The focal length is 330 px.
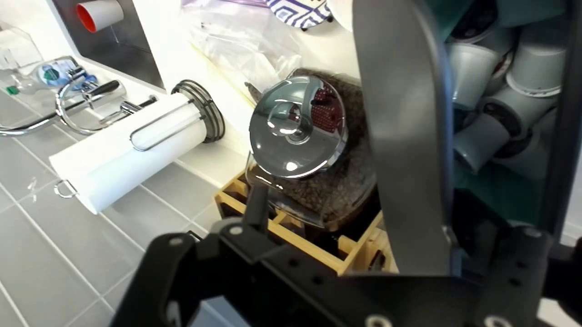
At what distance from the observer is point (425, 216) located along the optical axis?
0.539ft

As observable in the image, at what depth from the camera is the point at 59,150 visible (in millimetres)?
949

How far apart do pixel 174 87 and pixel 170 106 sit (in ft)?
0.299

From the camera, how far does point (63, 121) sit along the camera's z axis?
85.3 cm

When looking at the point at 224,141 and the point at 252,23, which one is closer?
the point at 252,23

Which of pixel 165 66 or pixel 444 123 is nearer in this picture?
pixel 444 123

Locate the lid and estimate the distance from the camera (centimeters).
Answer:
[279, 151], 40.1 centimeters

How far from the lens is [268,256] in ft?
0.307

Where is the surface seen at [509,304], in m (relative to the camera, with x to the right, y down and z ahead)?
(0.048, 0.031, 0.074)

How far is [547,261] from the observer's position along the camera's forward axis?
9.3 centimetres

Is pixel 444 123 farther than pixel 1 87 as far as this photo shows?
No

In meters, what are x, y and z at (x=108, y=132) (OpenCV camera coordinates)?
(-0.366, -0.063, 0.661)

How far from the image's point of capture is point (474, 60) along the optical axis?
0.878ft

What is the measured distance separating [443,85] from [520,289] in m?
0.077

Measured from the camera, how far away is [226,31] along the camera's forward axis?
559 millimetres

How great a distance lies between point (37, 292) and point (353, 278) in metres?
0.755

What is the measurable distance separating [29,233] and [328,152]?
73.2 cm

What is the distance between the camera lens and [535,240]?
0.109 metres
